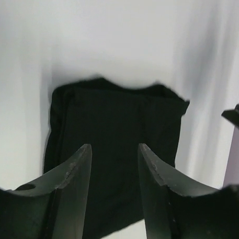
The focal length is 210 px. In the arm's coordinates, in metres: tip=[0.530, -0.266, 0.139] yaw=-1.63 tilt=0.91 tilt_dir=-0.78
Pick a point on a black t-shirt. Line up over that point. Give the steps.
Black t-shirt: pixel (114, 117)
Going straight down, the gripper lands at: (47, 119)
Offset right in the image ~ 0.096 m
Offset up in the image ~ -0.012 m
Image right, in the arm's axes = (cos(yaw), sin(yaw)) = (cos(-1.63), sin(-1.63)) = (-0.059, -0.998)
Image up, in the arm's axes = (-sin(yaw), cos(yaw)) = (0.998, -0.059)
Move = offset right * image right + offset up * image up = 0.096 * (-0.059, -0.998) + (-0.012) * (0.998, -0.059) = (-0.018, -0.095) m
Goal = tip + move = (0.530, -0.266) + (-0.018, -0.095) = (0.512, -0.361) m
Length of the move = sqrt((-0.018)**2 + (-0.095)**2) = 0.097 m
Lined up before the move (within 0.02 m)? 0.097 >= 0.02, so no
